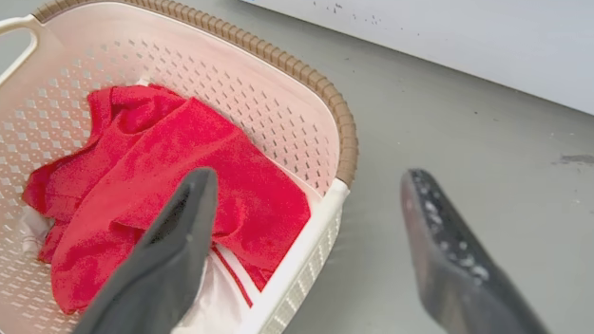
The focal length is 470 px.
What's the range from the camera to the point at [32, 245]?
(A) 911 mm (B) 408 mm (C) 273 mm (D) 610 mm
B
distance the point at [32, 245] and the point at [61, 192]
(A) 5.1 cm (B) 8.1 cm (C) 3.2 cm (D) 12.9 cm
A
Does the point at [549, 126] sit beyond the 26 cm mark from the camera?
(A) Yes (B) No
A
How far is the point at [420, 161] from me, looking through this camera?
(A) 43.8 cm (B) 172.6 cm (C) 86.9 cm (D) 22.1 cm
A
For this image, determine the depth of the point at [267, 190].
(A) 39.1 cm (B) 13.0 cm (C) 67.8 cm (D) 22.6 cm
A
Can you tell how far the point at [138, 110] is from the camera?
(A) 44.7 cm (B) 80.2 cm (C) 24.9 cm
A
